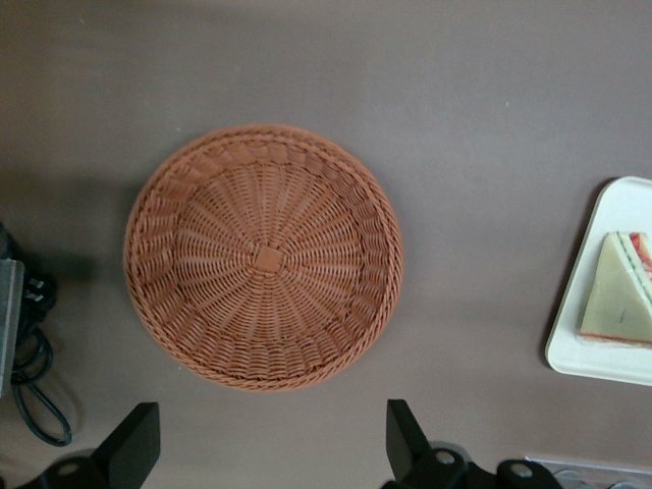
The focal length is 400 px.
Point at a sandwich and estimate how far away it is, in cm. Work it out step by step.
Position in the image: (618, 308)
Edges: (615, 232), (615, 340)
Size in pixels = 340 - 232 = 108 px
True size ~ 13.3 cm
Distance from the camera = focal length * true size / size in pixels = 400 * 13.3 / 108 = 49.3 cm
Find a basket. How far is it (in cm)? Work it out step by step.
Position in the image: (263, 250)
Edges: (124, 258), (401, 258)
Size in pixels = 401 - 124 = 277 px
True size ~ 28.8 cm
Distance from the camera = focal length * true size / size in pixels = 400 * 28.8 / 277 = 41.6 cm
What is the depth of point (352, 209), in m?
0.445
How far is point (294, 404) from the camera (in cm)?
52.0
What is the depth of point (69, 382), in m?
0.488
